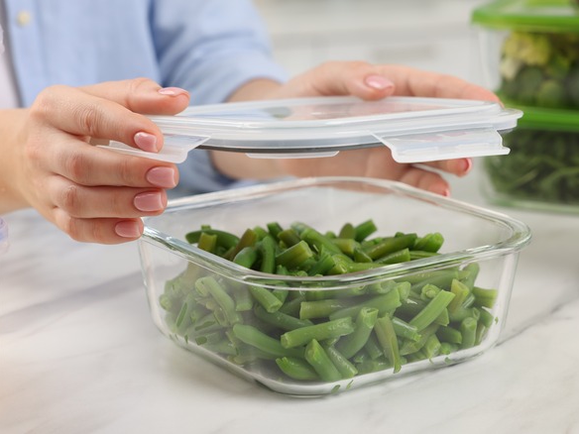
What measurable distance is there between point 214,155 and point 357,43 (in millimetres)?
1298

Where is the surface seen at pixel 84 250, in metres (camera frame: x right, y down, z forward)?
(-0.24, 0.04, 1.11)

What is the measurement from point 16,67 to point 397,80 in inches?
23.7

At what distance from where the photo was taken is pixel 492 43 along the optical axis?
130 centimetres

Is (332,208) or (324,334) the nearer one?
(324,334)

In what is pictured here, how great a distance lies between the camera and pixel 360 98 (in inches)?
37.9

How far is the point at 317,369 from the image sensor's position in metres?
0.71

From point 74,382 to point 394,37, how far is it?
198cm

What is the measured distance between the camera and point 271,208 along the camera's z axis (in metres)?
0.98

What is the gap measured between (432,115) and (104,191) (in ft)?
0.89

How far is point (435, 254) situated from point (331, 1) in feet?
7.21

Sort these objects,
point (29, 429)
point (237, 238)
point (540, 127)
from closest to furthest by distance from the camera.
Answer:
1. point (29, 429)
2. point (237, 238)
3. point (540, 127)

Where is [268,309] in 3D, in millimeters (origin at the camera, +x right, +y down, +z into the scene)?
(-16, 69, 700)

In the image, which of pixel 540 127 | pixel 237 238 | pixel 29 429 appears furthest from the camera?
pixel 540 127

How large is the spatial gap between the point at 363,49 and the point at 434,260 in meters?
1.90

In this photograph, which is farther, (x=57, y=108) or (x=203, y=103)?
(x=203, y=103)

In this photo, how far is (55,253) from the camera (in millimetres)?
1101

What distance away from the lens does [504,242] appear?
786mm

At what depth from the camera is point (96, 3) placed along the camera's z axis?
1396 millimetres

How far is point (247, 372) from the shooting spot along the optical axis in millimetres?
745

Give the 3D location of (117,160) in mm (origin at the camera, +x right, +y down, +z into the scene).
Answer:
(-134, -44, 731)

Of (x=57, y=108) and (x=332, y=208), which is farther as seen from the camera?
(x=332, y=208)

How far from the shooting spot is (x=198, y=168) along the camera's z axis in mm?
1360
